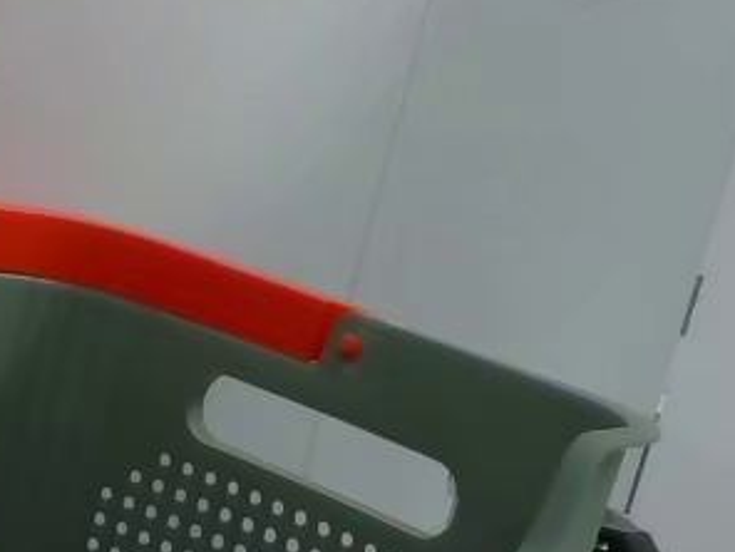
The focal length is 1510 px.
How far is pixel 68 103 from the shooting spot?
565mm

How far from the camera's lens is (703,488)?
103.5 cm

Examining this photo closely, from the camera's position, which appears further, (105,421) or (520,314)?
(520,314)

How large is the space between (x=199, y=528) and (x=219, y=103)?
187mm

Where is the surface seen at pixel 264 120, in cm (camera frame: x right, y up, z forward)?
(-4.4, 6.6, 65.3)

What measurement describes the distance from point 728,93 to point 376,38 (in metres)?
0.377

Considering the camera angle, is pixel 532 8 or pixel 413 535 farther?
pixel 532 8

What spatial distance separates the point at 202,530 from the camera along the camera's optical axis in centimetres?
53.1

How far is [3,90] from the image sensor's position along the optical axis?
21.27 inches

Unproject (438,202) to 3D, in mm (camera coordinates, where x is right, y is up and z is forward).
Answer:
(36, 37, 776)

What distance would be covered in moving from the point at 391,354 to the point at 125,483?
11.8 centimetres

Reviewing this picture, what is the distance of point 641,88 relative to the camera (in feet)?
2.972

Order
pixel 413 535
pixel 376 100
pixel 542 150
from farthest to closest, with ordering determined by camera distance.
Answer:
pixel 542 150
pixel 376 100
pixel 413 535

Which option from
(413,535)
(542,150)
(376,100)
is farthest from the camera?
(542,150)

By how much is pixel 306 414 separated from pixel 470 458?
0.261m

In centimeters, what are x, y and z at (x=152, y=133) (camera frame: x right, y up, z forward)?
(-8.5, 5.7, 60.4)

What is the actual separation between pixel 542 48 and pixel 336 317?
33.8cm

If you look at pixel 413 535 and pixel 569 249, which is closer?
pixel 413 535

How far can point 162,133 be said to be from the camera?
608 mm

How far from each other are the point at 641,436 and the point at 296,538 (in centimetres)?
15.1

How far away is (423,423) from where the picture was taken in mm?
491

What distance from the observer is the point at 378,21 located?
696mm

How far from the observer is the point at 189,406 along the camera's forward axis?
1.770ft
